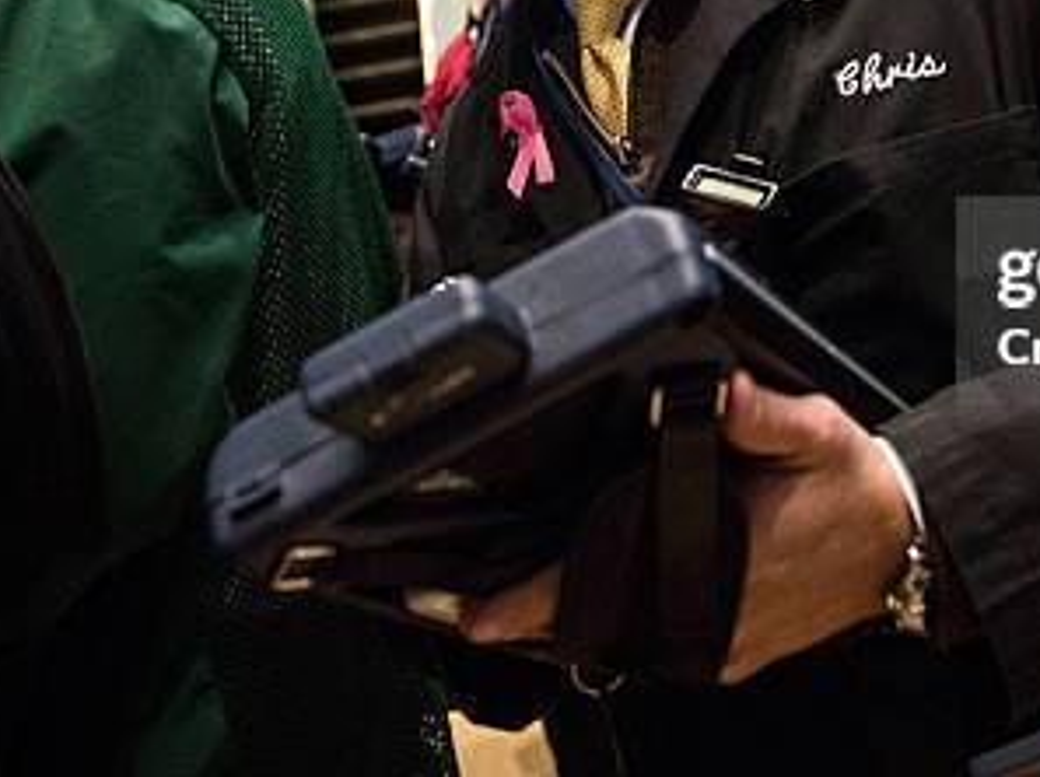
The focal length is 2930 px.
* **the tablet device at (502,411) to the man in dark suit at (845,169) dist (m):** 0.35
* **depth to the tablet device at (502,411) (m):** 1.08
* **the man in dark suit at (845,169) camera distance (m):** 1.38
